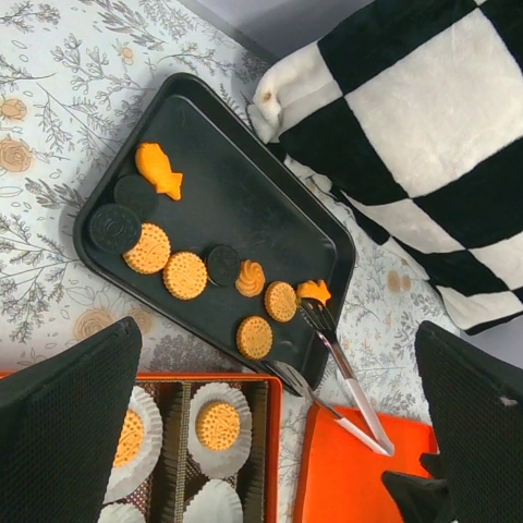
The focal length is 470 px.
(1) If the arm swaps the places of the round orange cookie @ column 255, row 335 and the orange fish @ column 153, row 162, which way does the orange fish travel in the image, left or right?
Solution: right
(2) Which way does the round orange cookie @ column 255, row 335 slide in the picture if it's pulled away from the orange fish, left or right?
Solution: right
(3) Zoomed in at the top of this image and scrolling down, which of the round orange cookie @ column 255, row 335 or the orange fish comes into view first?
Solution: the orange fish
